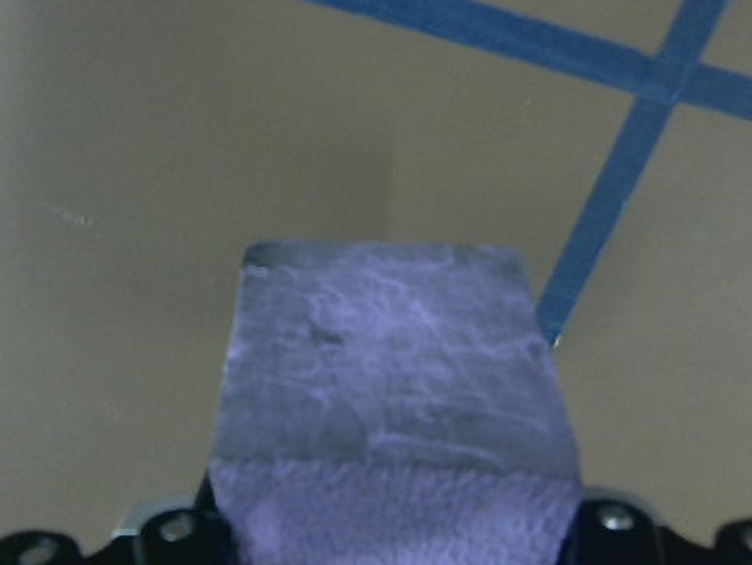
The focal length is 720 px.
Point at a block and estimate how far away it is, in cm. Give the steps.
Pixel: (390, 362)
Opposite edges: (219, 403), (564, 403)
Size in the image = 564 - 219 = 345 px
Actual size ≈ 5.8 cm
Depth = focal length * actual size / size in the image = 720 * 5.8 / 345 = 12.1 cm
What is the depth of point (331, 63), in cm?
16.9
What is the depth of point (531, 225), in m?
0.19
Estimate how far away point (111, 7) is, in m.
0.16
